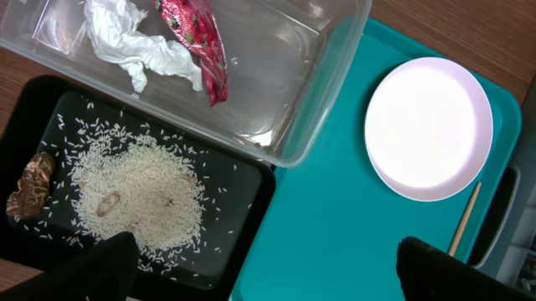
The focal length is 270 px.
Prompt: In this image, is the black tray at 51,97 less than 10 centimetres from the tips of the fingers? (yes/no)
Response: no

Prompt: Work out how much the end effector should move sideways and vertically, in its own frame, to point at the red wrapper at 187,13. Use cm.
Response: 8.6 centimetres left / 7.7 centimetres up

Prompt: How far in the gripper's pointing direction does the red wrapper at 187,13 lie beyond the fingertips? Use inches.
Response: 9.6 inches

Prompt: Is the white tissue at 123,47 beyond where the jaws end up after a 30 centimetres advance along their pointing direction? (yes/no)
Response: no

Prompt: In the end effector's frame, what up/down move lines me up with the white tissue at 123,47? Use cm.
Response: 4.8 centimetres up

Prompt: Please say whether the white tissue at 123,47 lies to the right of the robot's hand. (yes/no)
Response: no

